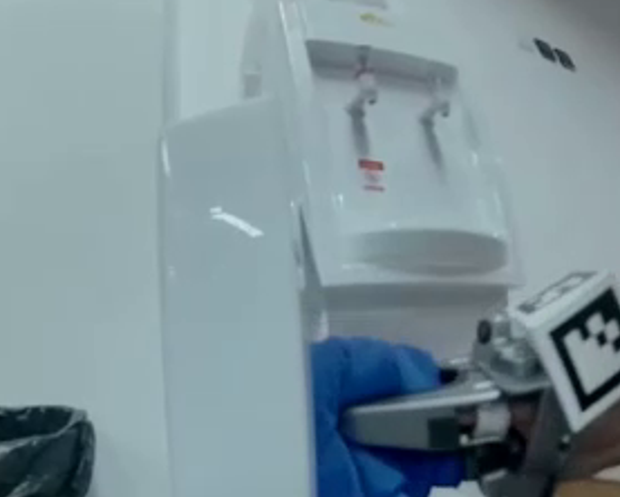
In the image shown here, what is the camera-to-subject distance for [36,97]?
421mm

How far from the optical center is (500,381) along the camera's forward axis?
0.183 m

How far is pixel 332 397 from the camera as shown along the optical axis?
191 millimetres

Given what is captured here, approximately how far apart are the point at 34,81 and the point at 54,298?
0.368 meters

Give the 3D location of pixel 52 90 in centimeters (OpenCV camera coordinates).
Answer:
(-36.5, -26.8, 43.0)

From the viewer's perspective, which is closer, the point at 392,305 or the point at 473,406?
the point at 473,406

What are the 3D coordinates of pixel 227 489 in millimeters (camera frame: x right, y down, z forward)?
(-19, 59, 67)

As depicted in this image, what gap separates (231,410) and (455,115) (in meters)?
0.583

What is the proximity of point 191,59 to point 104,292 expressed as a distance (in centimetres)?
67.7

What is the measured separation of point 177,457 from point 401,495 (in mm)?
185

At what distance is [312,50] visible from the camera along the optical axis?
1.602 feet

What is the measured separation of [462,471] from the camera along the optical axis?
0.644ft

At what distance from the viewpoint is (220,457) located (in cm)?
7.0

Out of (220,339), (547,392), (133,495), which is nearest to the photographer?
(220,339)

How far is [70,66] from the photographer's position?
17.78 inches

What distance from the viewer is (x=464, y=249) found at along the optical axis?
0.401 meters

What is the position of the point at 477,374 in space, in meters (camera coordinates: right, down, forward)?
(0.112, 0.075, 0.206)

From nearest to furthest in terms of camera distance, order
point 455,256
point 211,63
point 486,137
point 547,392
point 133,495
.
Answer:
point 547,392 → point 133,495 → point 455,256 → point 486,137 → point 211,63

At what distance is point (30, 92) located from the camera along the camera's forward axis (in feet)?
1.384

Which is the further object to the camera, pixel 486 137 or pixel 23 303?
pixel 486 137

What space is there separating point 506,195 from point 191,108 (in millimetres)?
632

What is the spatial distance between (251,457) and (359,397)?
0.143 metres

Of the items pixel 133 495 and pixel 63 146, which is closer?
pixel 133 495
